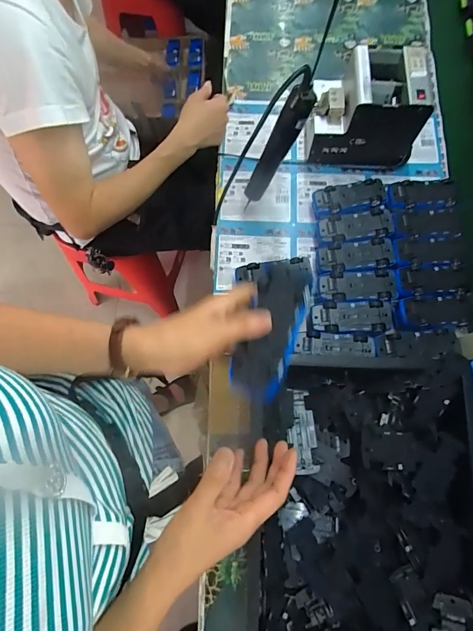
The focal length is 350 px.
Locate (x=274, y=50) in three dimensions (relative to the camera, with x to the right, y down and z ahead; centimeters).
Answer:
(8.8, -61.9, 82.5)

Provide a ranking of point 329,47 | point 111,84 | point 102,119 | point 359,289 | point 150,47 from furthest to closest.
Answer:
point 150,47
point 111,84
point 329,47
point 102,119
point 359,289

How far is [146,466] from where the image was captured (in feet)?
1.22

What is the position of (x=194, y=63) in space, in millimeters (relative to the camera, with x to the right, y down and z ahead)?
(-152, -906, 1269)

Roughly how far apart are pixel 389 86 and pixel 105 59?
795 millimetres

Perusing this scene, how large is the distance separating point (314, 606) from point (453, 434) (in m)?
0.30

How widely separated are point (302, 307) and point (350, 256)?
12.92 inches

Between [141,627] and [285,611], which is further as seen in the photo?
[285,611]

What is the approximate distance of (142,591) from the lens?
0.27 metres

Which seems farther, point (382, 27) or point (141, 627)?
point (382, 27)

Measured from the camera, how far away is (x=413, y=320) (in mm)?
586

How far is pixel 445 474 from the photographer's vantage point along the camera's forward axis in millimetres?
478

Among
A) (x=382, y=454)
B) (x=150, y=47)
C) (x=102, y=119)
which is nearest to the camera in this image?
(x=382, y=454)

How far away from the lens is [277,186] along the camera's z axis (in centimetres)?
69.7

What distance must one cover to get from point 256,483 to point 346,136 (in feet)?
1.99

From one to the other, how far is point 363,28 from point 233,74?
1.136 feet

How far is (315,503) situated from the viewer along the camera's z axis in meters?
0.50

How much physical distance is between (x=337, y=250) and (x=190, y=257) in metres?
0.66

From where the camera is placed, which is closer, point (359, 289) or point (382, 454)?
point (382, 454)

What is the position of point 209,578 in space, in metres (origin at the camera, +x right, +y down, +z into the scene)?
(-0.040, 0.394, 0.530)

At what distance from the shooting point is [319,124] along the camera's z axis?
65.8 cm

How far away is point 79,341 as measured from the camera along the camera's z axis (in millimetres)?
332

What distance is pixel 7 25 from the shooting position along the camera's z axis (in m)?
0.42
